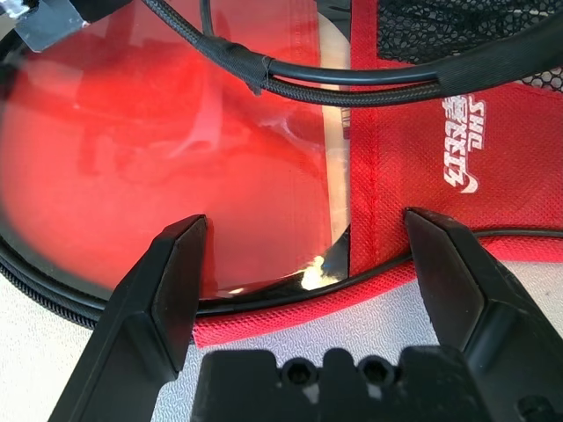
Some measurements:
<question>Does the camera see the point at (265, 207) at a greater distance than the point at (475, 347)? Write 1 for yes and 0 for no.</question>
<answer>1</answer>
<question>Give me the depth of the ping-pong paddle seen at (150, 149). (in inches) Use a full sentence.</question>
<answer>The estimated depth of the ping-pong paddle seen at (150, 149) from the camera is 5.6 in.</answer>
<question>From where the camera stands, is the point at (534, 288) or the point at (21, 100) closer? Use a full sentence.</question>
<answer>Of the point at (534, 288) and the point at (21, 100), nearest the camera position is the point at (534, 288).</answer>
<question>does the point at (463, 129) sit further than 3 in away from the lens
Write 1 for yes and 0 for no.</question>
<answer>1</answer>
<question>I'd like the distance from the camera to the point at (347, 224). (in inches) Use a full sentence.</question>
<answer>From where the picture was taken, the point at (347, 224) is about 5.1 in away.</answer>
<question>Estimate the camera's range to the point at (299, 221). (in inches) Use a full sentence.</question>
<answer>From the lens, the point at (299, 221) is about 5.2 in away.</answer>
